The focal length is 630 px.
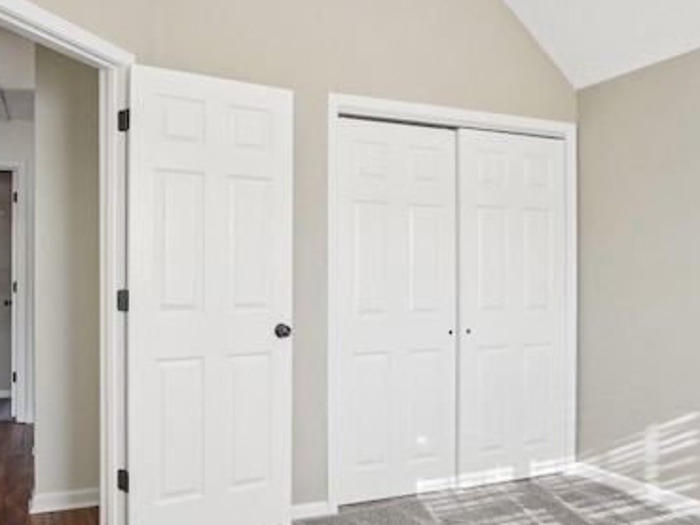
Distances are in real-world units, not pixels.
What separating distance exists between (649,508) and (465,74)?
2.51 metres

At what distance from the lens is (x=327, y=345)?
3.19m

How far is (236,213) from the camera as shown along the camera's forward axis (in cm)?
281

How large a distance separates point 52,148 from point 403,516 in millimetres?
2612

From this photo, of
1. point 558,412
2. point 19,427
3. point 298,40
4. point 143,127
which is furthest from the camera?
point 19,427

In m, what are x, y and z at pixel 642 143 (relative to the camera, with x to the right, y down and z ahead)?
(1.60, -0.66, 3.61)

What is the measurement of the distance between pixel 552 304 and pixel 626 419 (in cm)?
76

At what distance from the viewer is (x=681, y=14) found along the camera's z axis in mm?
3231

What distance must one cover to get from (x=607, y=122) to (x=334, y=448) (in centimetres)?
244

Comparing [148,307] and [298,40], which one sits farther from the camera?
[298,40]

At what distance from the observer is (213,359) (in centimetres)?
273

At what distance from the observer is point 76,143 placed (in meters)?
3.29

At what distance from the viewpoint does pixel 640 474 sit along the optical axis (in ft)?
11.7

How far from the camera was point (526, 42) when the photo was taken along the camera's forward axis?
3.86 meters

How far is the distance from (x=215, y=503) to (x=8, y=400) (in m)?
4.10

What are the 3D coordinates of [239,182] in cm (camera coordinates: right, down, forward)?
(-50, -36, 282)

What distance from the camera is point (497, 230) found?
376cm

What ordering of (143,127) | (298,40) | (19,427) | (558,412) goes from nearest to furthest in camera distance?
(143,127) → (298,40) → (558,412) → (19,427)

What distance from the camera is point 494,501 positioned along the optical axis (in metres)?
3.39

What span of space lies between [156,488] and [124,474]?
0.14 meters

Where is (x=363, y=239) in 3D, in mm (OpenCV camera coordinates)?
(63, -118, 3338)

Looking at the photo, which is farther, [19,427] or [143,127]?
[19,427]

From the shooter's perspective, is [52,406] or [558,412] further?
[558,412]
